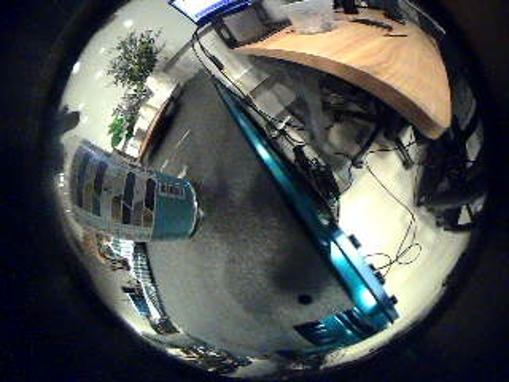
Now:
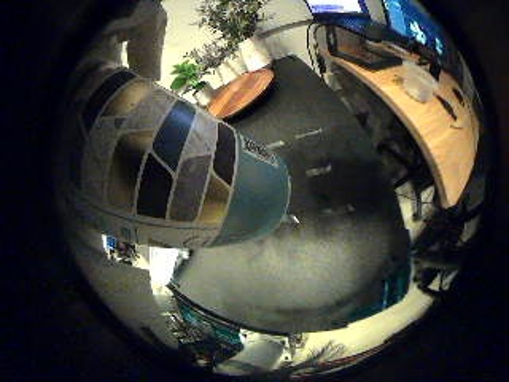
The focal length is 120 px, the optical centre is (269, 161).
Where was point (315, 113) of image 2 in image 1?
[192, 115]
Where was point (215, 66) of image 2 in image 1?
[136, 111]
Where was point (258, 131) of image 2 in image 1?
[161, 156]
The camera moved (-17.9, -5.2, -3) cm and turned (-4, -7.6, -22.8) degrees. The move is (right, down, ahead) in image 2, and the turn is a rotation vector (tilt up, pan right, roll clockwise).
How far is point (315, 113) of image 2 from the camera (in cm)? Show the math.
In image 1: (192, 115)
Lens distortion: too large to triangulate
Depth ~ 24.3 cm
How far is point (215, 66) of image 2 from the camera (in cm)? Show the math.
In image 1: (136, 111)
Lens distortion: too large to triangulate
Depth ~ 37.2 cm
